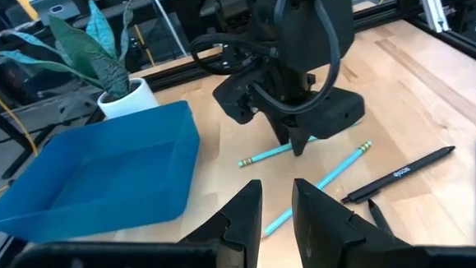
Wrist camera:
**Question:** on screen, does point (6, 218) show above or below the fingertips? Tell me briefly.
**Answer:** In the camera image, point (6, 218) is below the fingertips.

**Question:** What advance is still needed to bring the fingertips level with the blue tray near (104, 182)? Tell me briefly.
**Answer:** 0.286 m more.

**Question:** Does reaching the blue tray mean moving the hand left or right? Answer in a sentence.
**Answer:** That's left.

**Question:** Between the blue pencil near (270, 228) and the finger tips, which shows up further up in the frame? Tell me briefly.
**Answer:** In the frame, the finger tips appear further up.

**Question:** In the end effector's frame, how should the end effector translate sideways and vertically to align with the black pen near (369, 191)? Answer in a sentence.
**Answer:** Move 0.114 m right and 0.089 m down.

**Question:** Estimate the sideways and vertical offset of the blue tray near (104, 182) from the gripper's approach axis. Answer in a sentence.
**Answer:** You'd move 0.254 m left and 0.150 m down.

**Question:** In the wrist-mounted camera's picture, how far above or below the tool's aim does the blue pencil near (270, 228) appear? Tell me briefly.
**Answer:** About 0.129 m down.

